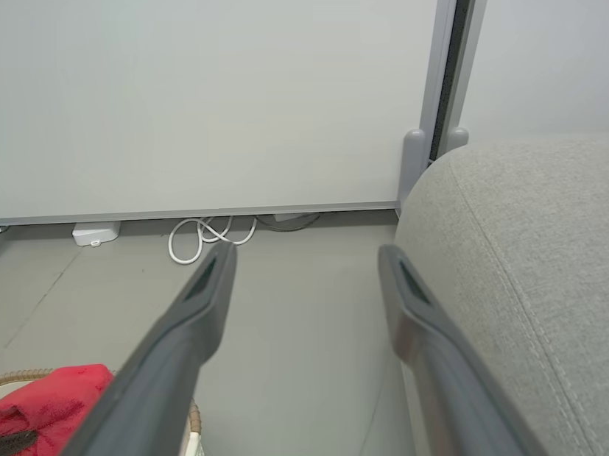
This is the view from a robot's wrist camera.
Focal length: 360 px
deeper of pixel [516, 240] and the pale panel near [136, 84]: pale panel near [136, 84]
extra depth of pixel [489, 68] over the seat near [579, 230] (inches): 14
the seat near [579, 230] / pixel [374, 200] distance (inches): 21
shallower of pixel [374, 200] and pixel [493, 243]: pixel [493, 243]
